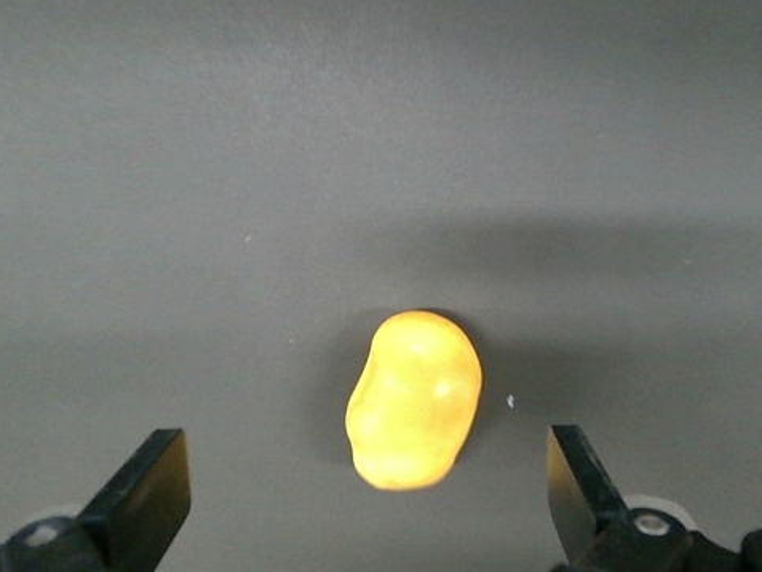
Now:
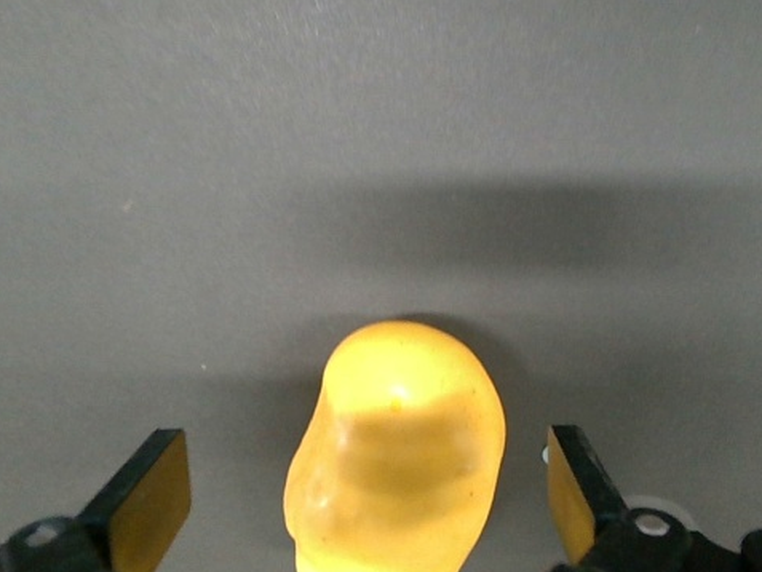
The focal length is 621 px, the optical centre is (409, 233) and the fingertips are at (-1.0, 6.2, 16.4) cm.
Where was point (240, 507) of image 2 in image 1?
[310, 433]
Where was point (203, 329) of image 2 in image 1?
[292, 317]
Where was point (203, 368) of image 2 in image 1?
[290, 341]
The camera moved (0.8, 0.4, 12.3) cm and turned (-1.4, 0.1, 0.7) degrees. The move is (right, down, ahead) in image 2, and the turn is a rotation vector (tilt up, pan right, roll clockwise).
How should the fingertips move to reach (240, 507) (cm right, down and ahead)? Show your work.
In image 1: (310, 433)
Lens distortion: small
Corrected for the turn = (310, 433) rotated by (1.4, -0.1, -0.7) degrees = (312, 418)
Disparity in y = 418 - 507 = -89 px
Pixels from centre = 418 - 233 = 185 px
Depth = (focal length * move down - pixels from centre * move ahead) / disparity = (621 * 0.4 - 185 * 12.3) / (-89) = (248.4 - 2275.5) / (-89) = -2027.1 / (-89) = 22.8 cm
Right of the camera = (x - centre x) * depth / focal length = (240 - 409) * 22.8 / 621 = -6.2 cm
Down from the camera = (y - centre y) * depth / focal length = (507 - 233) * 22.8 / 621 = 10.1 cm
Offset = (right, down, depth) - fingertips = (-6.2, 10.1, 22.8) - (-1.0, 6.2, 16.4) = (-5.2, 3.9, 6.4) cm
Between the fingers? no
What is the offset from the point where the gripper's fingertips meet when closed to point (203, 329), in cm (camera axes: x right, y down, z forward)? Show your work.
In image 1: (292, 317)
Lens distortion: small
Corrected for the turn = (292, 317) rotated by (1.4, -0.1, -0.7) degrees = (292, 303)
Disparity in x = 292 - 203 = 89 px
Pixels from centre = 292 - 409 = -117 px
Depth = (focal length * move right - pixels from centre * move ahead) / disparity = (621 * 0.8 - (-117) * 12.3) / 89 = (496.8 - (-1439.1)) / 89 = 1935.9 / 89 = 21.8 cm
Right of the camera = (x - centre x) * depth / focal length = (203 - 409) * 21.8 / 621 = -7.2 cm
Down from the camera = (y - centre y) * depth / focal length = (329 - 233) * 21.8 / 621 = 3.4 cm
Offset = (right, down, depth) - fingertips = (-7.2, 3.4, 21.8) - (-1.0, 6.2, 16.4) = (-6.2, -2.8, 5.4) cm
Between the fingers? no
